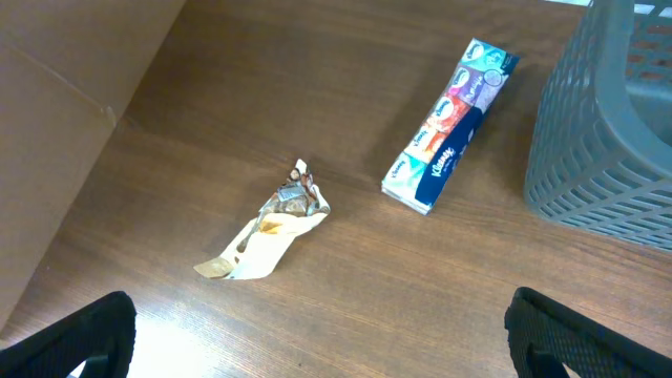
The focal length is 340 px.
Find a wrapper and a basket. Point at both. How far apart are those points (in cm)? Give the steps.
Wrapper: at (295, 210), depth: about 45.0 cm
Basket: at (599, 177), depth: about 27.6 cm
Offset across the image: about 27.1 cm
Depth offset = 45.0 - 27.6 = 17.4 cm
Straight-line distance = sqrt(offset across the image^2 + depth offset^2) = sqrt(27.1^2 + 17.4^2) = 32.2 cm
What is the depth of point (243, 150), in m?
0.566
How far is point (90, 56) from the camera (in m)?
0.539
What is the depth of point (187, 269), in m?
0.514
